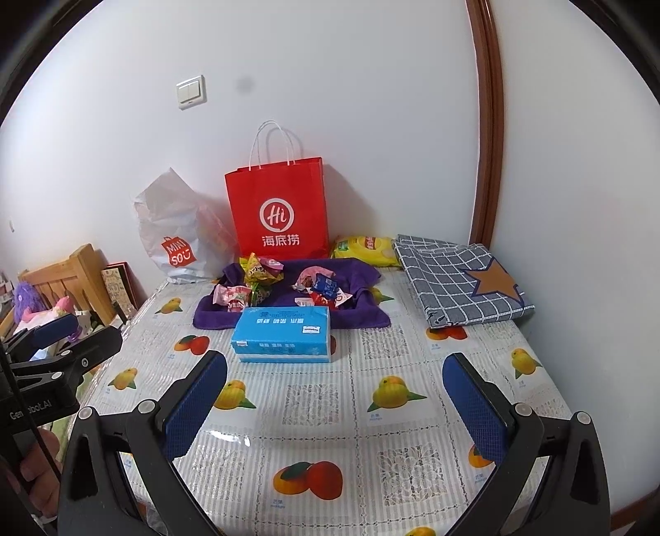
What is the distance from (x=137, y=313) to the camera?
1.726ft

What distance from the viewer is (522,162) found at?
438mm

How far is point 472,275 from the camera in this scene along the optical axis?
55.7cm

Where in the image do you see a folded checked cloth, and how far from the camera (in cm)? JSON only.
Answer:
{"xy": [458, 285], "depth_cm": 52.7}

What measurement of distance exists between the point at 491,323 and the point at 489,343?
0.060 m

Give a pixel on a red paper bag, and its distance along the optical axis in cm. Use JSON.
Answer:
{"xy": [281, 210], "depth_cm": 56.9}

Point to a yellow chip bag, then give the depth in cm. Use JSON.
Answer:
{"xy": [365, 250], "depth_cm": 64.9}

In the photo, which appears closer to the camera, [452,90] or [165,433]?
[165,433]

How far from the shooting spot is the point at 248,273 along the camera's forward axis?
0.506 m

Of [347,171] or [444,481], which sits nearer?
[444,481]

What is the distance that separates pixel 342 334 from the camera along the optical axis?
0.455 metres

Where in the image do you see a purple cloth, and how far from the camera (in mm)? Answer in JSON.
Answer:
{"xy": [363, 318], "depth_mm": 459}

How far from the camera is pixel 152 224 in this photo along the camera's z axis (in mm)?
489

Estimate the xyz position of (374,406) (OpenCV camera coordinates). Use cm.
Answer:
(5.4, 17.4, 32.1)

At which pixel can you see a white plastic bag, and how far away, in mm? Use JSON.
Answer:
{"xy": [173, 239], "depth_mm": 550}

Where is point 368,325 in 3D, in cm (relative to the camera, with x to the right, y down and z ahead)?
(6.1, 8.1, 46.3)

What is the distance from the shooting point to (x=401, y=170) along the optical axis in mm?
620

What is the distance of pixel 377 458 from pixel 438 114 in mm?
740

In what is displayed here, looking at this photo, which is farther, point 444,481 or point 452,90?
point 452,90

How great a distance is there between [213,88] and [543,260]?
901 millimetres

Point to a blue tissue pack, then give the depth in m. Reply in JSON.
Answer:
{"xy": [285, 334], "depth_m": 0.379}

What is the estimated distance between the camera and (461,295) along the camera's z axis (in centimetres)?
49.1

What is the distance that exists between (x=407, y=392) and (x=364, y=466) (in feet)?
0.425
